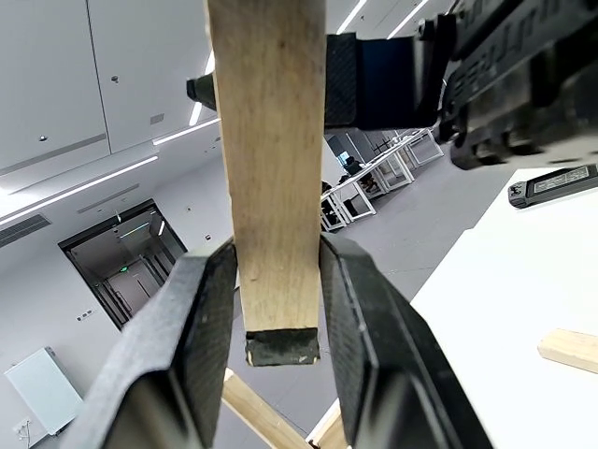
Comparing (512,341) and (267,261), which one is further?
(512,341)

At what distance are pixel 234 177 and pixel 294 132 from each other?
0.073 feet

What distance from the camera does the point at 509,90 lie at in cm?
8.3

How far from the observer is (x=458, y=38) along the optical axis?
0.110 m

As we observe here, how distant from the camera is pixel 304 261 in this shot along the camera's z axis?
9.8 centimetres

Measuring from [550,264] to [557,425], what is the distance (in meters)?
0.233

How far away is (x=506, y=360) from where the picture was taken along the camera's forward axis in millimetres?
328

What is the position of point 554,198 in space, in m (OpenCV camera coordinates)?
(0.466, -0.059, 0.502)

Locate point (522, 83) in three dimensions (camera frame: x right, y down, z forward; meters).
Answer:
(0.064, -0.041, 0.078)

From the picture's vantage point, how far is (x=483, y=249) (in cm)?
52.8

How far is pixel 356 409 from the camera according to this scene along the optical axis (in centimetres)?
6.2

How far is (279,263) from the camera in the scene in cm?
9.8

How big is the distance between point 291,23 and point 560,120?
0.074 meters

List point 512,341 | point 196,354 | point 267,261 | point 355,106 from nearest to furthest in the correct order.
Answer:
point 196,354 → point 267,261 → point 355,106 → point 512,341

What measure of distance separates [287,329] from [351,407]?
0.051m

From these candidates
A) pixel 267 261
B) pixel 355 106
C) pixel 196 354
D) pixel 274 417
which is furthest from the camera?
pixel 274 417

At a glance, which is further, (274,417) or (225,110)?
(274,417)

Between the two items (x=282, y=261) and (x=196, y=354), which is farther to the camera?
(x=282, y=261)

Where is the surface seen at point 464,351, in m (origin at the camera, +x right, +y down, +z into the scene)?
(0.228, 0.158, 0.376)

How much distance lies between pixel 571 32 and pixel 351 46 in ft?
0.264

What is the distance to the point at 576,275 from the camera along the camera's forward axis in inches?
13.98

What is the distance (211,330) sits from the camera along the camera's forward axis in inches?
2.71

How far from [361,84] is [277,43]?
67 mm
